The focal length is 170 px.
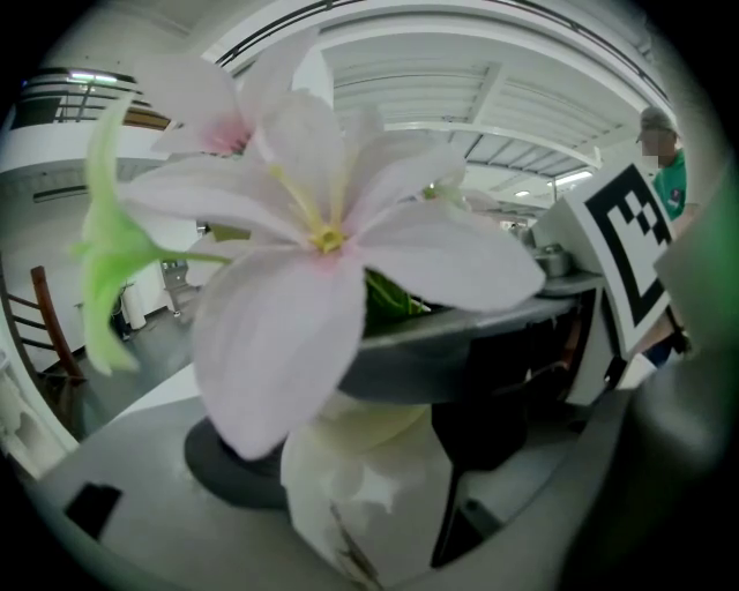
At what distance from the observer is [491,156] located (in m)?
0.99
